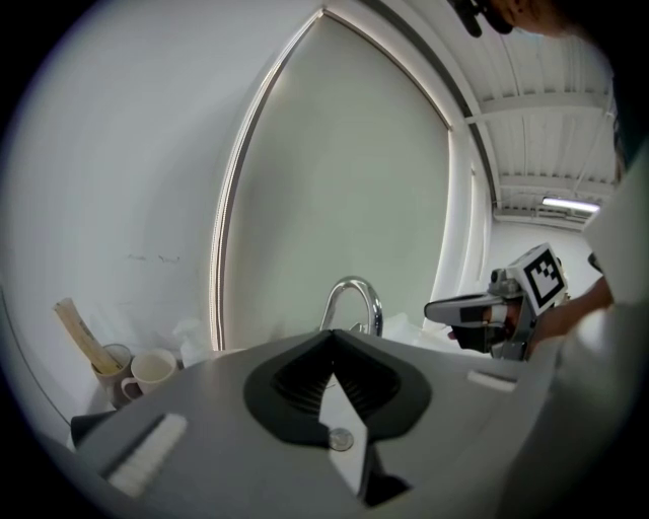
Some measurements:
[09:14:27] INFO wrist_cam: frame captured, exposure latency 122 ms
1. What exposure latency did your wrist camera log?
122 ms
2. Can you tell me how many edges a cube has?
A cube has twelve edges.
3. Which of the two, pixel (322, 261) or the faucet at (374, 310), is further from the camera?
pixel (322, 261)
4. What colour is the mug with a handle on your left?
White or off-white
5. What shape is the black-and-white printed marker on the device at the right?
Square
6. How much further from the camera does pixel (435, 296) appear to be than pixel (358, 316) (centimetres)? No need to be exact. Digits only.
48
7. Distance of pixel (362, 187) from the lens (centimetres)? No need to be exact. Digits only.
59
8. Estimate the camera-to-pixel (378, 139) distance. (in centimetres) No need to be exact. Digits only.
61
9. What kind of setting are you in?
Indoors, at a sink
